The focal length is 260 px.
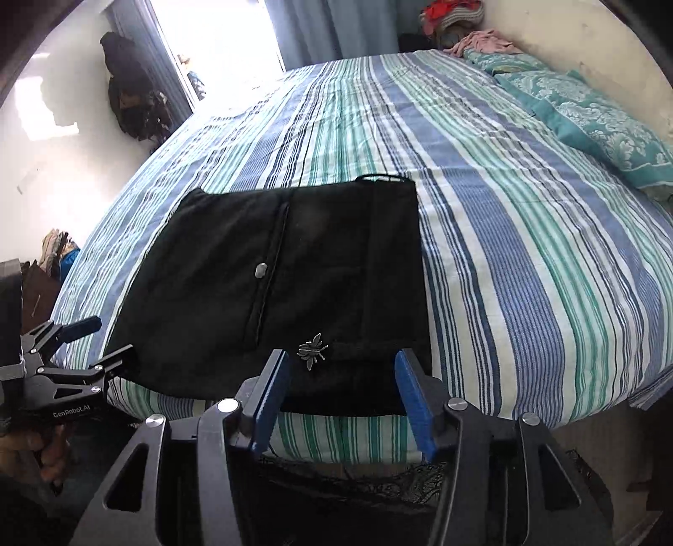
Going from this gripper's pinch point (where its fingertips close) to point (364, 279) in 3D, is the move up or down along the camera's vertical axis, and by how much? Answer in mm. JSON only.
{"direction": "up", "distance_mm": 43}

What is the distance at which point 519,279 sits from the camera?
0.641 ft

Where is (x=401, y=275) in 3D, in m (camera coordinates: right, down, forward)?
(0.039, -0.009, 0.163)

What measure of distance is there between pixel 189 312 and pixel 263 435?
0.152 meters

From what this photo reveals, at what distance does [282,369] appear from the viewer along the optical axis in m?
0.102

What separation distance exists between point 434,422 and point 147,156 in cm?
303.2

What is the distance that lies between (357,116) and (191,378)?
585mm

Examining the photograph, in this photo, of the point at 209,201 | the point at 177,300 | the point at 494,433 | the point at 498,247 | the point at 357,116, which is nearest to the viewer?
the point at 494,433

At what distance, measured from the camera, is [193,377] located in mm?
157

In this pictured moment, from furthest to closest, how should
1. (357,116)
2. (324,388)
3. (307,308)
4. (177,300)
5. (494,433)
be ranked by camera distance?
(357,116) → (177,300) → (307,308) → (324,388) → (494,433)

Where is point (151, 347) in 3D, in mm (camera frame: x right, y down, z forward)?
(-161, 49, 173)

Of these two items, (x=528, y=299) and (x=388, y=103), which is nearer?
(x=528, y=299)

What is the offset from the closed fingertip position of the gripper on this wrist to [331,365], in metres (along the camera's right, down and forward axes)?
(-0.006, 0.007, 0.013)

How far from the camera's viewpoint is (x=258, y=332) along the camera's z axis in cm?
16.1

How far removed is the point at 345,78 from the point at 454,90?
1.495ft

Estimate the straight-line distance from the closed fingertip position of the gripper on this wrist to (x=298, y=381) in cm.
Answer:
3.4

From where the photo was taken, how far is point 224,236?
0.212m

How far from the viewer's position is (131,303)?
8.01 inches

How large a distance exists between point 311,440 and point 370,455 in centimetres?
4.7

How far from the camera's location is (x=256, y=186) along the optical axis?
0.367 m

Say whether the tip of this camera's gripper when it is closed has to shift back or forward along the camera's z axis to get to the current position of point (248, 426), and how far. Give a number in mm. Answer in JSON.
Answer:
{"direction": "back", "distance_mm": 62}

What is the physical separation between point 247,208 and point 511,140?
1.490 ft

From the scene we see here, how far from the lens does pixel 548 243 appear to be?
0.206 meters

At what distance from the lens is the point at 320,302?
16.3 centimetres

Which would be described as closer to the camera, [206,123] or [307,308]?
[307,308]

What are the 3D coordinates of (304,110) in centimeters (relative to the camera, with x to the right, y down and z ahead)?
(-9.7, -48.5, 57.6)

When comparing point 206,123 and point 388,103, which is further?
point 206,123
